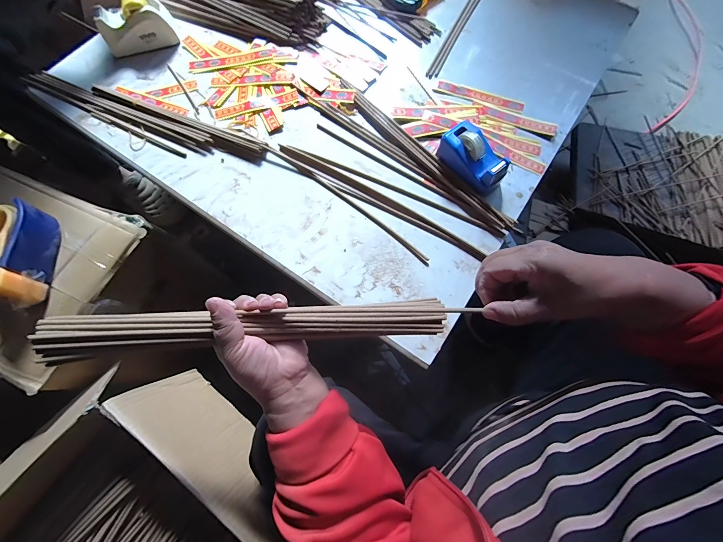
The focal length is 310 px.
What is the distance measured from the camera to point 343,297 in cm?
41.6

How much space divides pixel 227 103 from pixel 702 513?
0.67 m

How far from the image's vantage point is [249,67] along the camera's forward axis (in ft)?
1.75

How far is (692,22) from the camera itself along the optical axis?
115.4 cm

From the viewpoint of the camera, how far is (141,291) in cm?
52.2

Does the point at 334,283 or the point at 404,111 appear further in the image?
the point at 404,111

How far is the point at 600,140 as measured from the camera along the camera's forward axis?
0.88 meters

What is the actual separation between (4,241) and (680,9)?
6.785 ft

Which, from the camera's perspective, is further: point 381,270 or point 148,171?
point 148,171

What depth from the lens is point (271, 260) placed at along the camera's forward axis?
43.3 cm

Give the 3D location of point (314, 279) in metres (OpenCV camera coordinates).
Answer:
(-0.064, 0.012, 0.423)

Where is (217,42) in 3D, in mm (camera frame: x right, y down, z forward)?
(-259, -413, 560)

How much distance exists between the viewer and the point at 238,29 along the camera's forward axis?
1.835 ft

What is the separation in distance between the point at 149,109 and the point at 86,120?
4.37 inches

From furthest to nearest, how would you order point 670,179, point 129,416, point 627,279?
point 670,179, point 129,416, point 627,279

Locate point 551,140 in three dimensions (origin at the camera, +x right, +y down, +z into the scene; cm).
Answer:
(30.2, -20.7, 49.0)

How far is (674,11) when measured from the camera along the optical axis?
3.846 feet

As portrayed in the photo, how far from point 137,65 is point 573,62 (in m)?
0.79

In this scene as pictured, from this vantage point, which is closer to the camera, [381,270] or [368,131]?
[381,270]

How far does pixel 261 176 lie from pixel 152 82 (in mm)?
275

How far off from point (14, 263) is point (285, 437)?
0.43 m

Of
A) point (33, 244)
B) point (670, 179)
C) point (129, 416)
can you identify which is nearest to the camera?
point (129, 416)

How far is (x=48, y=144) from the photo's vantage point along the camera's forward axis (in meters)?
0.69
